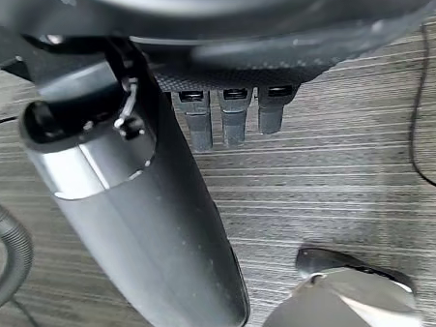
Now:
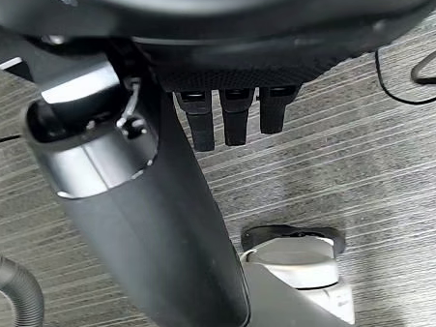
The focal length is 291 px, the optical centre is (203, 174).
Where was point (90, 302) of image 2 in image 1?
[82, 273]
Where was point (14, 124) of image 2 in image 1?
hidden
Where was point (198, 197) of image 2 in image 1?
on the gripper
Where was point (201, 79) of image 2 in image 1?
on the gripper
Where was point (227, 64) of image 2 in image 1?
on the gripper
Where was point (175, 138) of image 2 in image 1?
on the gripper
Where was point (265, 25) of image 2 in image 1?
on the gripper
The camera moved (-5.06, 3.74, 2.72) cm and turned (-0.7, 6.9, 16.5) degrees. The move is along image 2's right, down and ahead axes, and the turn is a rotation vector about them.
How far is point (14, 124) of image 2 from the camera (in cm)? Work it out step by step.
Match in image 1: hidden, so can't triangulate
Depth ~ 84.2 cm
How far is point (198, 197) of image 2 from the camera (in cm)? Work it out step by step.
Match in image 1: it moves with the camera, so can't triangulate
Depth ~ 8.0 cm
